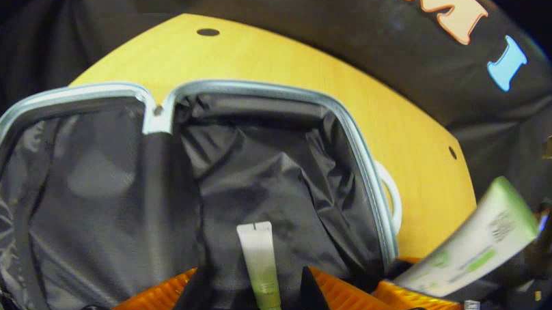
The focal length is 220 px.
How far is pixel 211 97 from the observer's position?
24.0 cm

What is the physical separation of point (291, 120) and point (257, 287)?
9.08 inches

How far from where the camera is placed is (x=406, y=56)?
1.554 feet

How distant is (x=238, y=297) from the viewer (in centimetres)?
17.2

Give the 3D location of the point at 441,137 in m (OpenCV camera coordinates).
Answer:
(0.595, -0.097, 0.622)

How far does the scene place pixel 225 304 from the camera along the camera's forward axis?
0.16 meters

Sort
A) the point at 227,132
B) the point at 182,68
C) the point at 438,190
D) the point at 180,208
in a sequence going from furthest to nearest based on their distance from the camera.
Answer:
the point at 438,190 → the point at 182,68 → the point at 227,132 → the point at 180,208

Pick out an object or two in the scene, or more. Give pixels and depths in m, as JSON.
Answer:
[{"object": "case", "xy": [359, 141], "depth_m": 0.265}]

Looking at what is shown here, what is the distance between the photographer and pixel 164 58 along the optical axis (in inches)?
13.30

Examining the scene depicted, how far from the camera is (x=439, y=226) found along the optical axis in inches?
14.75

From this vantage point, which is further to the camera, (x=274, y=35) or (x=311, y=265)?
(x=274, y=35)

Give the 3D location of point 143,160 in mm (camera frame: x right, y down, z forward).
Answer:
(-109, 2, 158)

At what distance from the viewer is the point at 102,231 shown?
0.429 ft

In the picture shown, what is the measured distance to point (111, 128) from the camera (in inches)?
7.06

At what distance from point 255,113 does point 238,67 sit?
0.601 ft

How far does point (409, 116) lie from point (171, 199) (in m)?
0.66

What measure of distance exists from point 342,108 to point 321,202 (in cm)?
14.5
